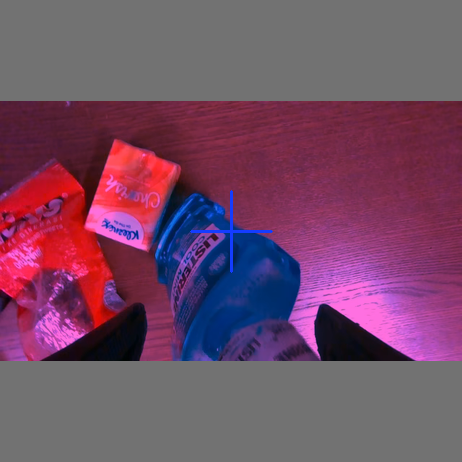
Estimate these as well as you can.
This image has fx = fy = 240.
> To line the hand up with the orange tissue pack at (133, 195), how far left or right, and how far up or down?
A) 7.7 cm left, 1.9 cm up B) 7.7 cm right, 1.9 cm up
A
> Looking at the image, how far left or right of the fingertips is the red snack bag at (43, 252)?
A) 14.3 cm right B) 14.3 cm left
B
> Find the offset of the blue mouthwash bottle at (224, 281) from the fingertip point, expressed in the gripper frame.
0.2 cm left, 0.7 cm up, 1.4 cm forward
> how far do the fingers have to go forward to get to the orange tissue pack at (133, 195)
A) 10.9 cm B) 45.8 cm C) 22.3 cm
A
